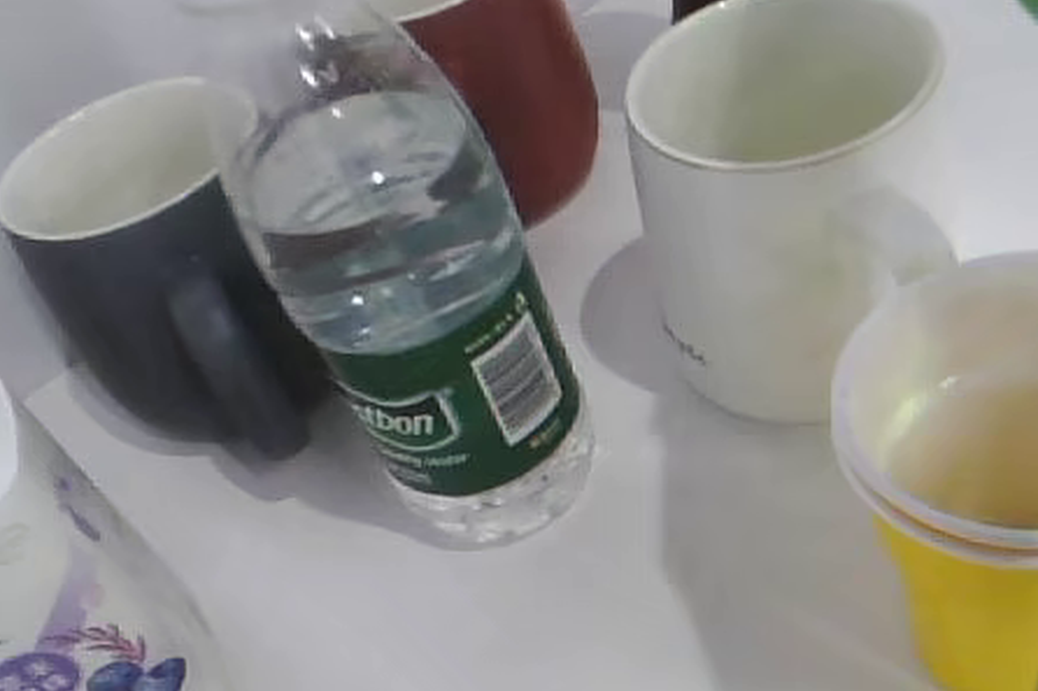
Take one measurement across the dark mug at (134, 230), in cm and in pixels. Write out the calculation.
Real size ≈ 11.0 cm
Edge pixels: (87, 106), (215, 440)
Size in pixels = √((215 - 87)² + (440 - 106)²) = 358 px
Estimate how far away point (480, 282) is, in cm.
26.8
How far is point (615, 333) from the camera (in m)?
0.377
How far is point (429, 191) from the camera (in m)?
0.250
